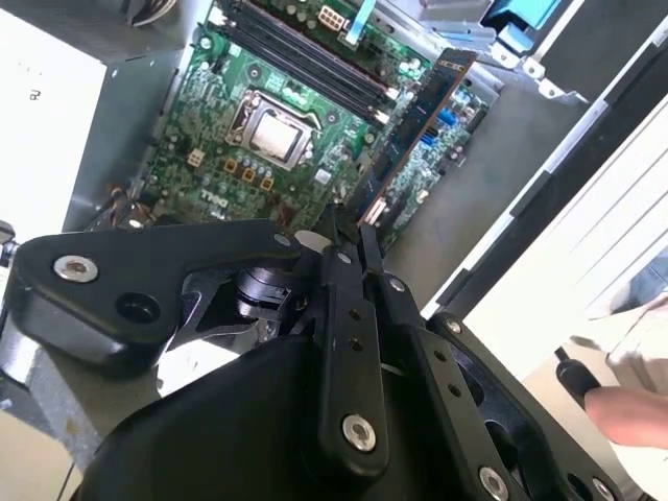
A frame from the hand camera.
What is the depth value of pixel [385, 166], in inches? Looks like 6.2 inches.
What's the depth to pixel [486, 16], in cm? Somewhere near 21.8 centimetres.
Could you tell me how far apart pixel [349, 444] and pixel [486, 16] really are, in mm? About 234 millimetres.
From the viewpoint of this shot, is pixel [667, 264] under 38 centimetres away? No
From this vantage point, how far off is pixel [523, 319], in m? I'd say 0.516 metres.
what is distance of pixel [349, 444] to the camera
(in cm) Depth: 6.0 centimetres.
